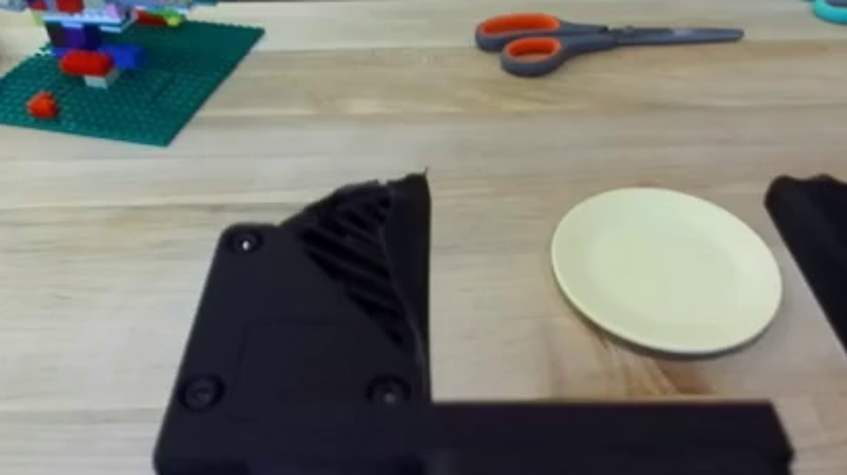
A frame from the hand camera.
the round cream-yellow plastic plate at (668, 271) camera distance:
39.2 centimeters.
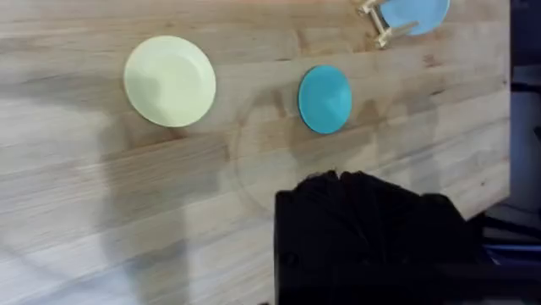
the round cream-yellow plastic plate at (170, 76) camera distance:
39.8 centimeters.
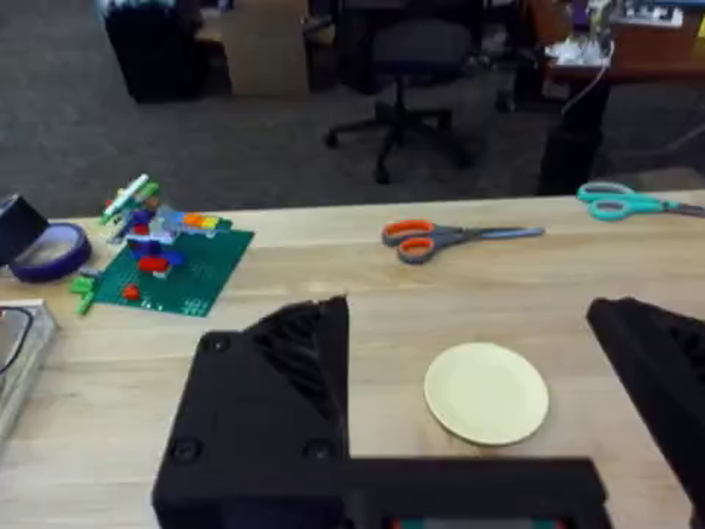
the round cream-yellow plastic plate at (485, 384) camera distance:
52.0 centimeters.
